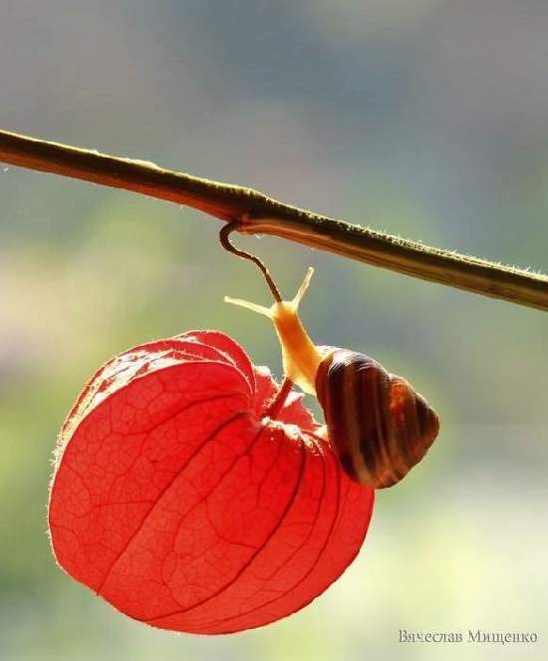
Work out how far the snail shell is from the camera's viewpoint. 6.3 in
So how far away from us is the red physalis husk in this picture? 6.3 in
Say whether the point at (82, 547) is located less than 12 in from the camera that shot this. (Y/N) Y
